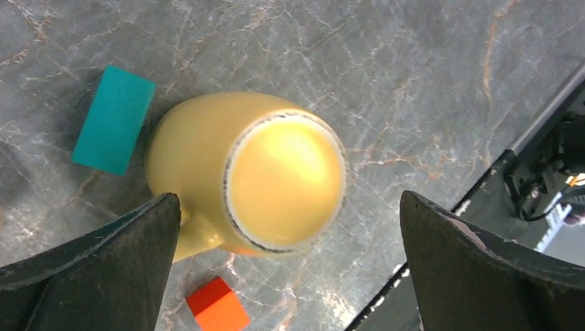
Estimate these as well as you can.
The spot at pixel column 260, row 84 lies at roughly 246 millimetres from the camera.
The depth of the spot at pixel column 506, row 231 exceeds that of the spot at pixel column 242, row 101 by 224 millimetres.
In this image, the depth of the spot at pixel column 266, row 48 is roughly 246 millimetres.
